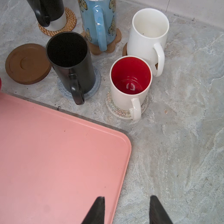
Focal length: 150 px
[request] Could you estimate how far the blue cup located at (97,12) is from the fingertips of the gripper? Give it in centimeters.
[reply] 33.3 centimetres.
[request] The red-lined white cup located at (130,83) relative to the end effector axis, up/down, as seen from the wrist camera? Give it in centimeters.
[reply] Up: 0.4 centimetres.
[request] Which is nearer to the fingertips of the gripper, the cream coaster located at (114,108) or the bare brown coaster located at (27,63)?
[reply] The cream coaster.
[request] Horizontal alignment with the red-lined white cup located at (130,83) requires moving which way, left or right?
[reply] Right.
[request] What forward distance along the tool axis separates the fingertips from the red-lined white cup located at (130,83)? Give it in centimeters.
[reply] 29.9 centimetres.
